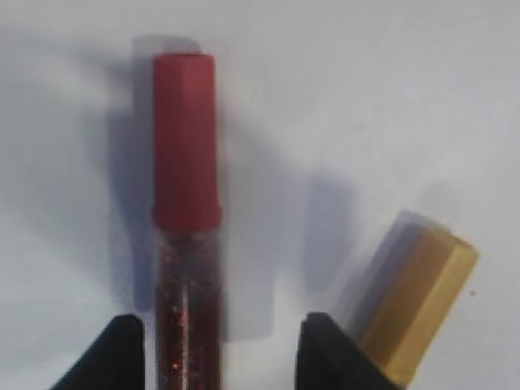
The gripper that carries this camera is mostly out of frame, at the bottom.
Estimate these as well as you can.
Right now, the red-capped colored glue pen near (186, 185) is 3.8 cm from the gripper tips.
